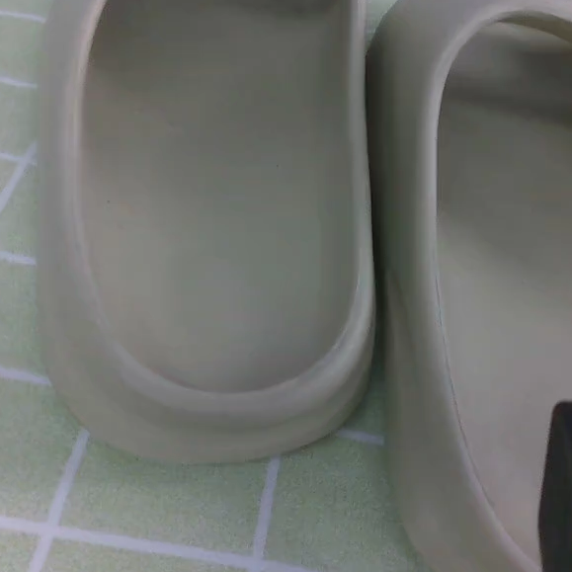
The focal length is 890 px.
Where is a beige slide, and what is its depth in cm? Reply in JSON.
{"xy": [205, 271], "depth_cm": 24.5}
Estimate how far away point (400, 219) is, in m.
0.24
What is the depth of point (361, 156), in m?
0.25
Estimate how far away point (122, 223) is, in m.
0.25
